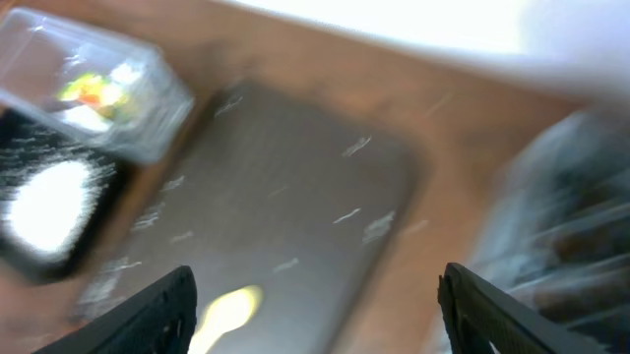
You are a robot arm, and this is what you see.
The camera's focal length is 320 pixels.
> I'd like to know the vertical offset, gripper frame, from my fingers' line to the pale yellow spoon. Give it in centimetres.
down by 20.9 cm
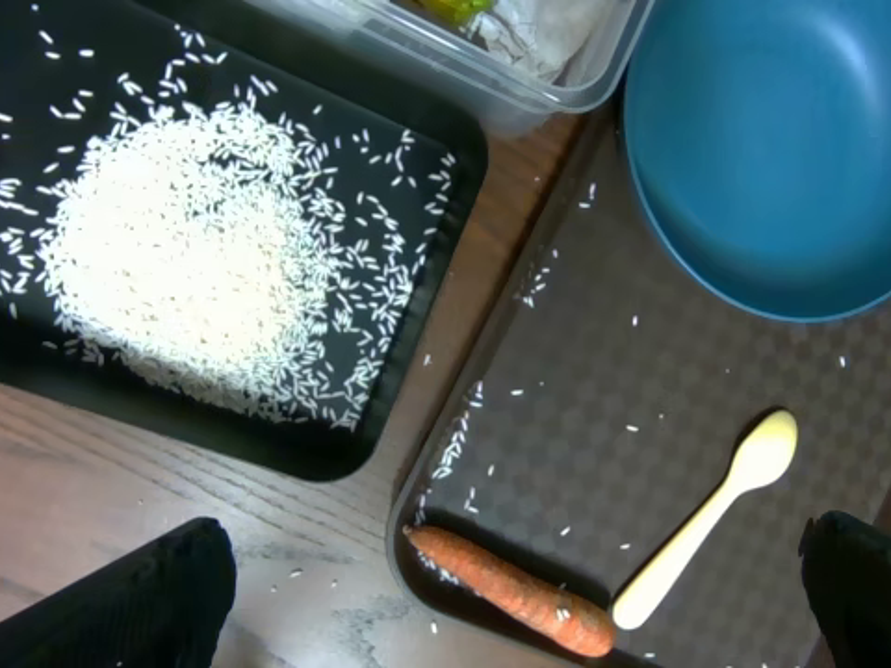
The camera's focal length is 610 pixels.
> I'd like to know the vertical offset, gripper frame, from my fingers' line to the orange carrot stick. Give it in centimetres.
down by 20.2 cm
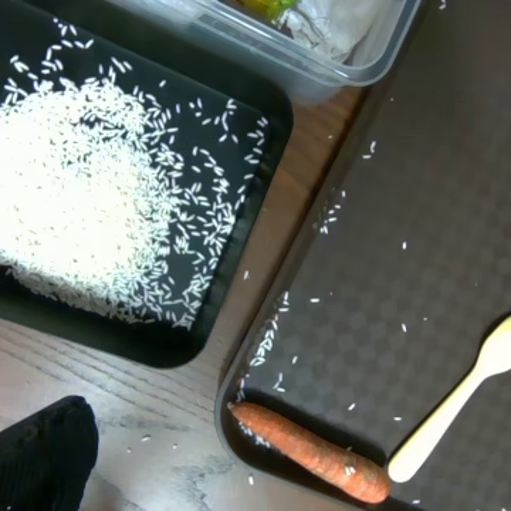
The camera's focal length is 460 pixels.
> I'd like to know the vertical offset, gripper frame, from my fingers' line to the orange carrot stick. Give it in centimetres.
down by 20.1 cm
